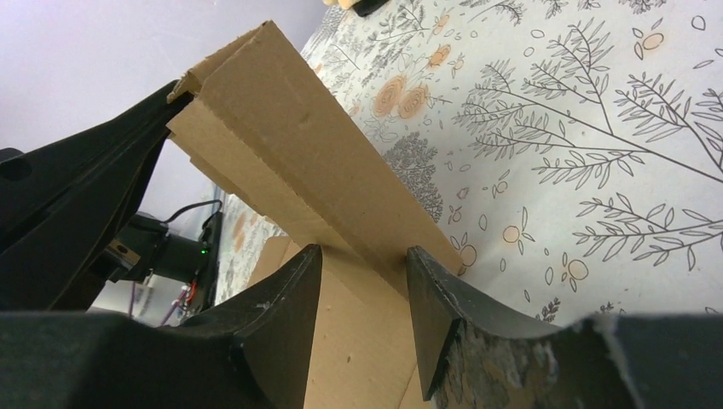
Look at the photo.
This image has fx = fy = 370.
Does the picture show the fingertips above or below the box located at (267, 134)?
below
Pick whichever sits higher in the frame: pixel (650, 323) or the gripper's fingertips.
the gripper's fingertips
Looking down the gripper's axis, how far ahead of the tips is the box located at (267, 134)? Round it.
approx. 1 centimeter
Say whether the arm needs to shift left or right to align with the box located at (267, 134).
left
